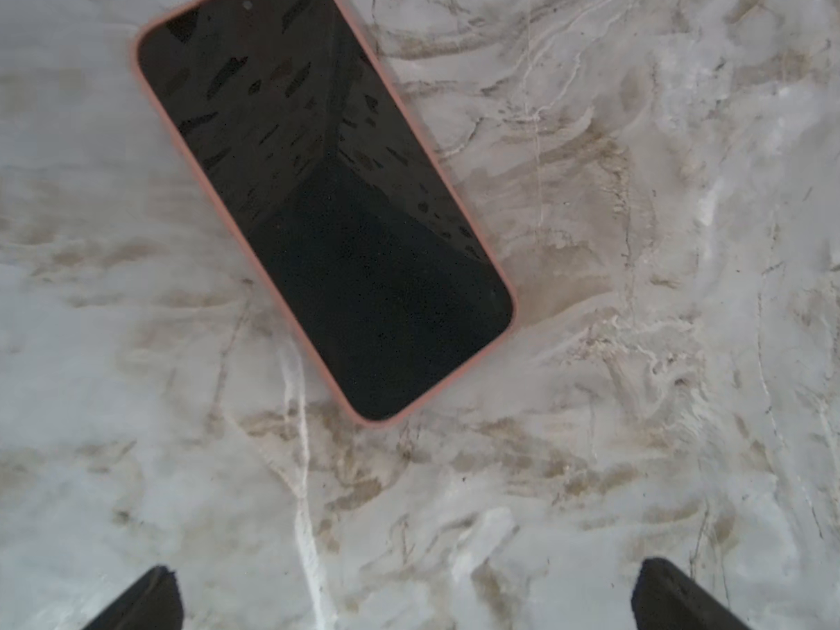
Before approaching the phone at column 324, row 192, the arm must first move 26 mm left and 54 mm up.
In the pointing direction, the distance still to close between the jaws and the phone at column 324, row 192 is 106 mm.
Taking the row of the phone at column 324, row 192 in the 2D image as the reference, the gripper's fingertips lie below it.
